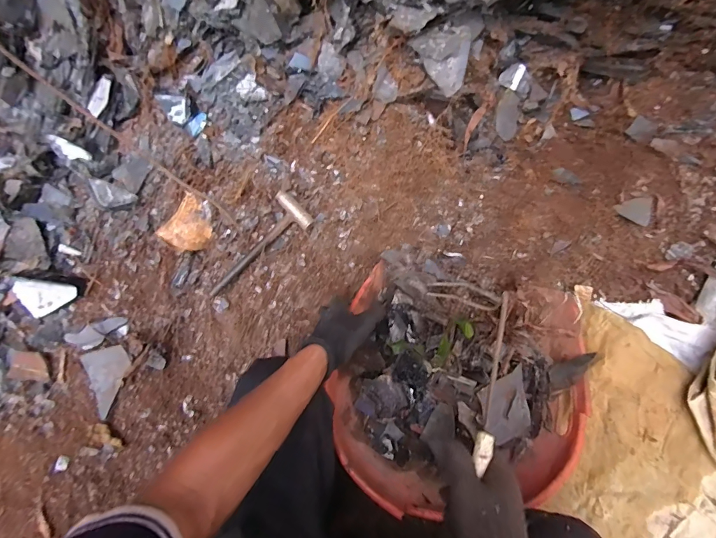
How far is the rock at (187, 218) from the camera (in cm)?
71.9
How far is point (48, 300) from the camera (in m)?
0.707
